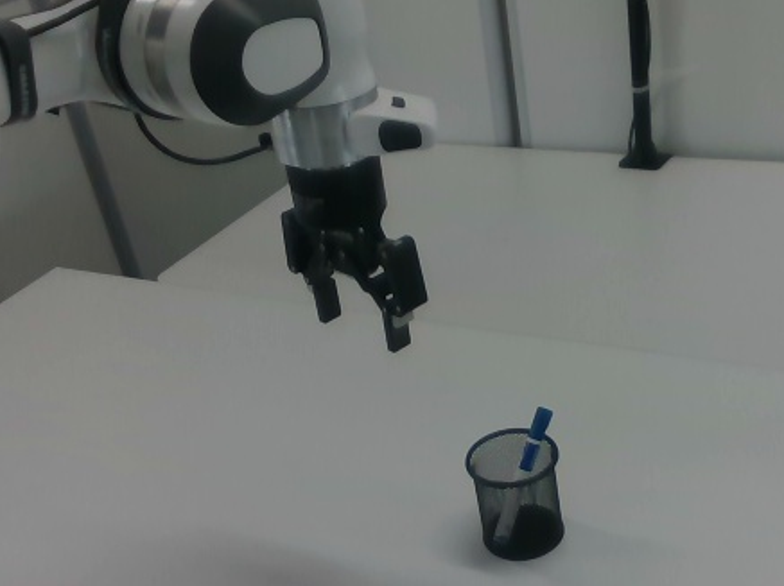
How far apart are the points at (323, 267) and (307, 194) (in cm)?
9.8
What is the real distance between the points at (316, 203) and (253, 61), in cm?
15.6
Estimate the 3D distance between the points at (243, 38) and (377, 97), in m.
0.150
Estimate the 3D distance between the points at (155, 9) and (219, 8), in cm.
5.2
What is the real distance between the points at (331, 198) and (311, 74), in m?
0.118
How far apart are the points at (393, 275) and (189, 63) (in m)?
0.233
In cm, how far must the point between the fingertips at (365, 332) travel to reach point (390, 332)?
5.3
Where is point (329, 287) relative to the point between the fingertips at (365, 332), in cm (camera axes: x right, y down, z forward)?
-3.3, -4.0, 1.2
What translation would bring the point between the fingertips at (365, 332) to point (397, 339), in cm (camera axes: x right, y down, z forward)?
3.2, 0.8, -4.3
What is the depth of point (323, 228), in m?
0.865
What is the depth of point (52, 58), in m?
0.732
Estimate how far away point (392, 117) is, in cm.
82.2
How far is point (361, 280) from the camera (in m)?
0.892
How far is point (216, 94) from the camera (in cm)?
71.7
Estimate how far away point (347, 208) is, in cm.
85.6
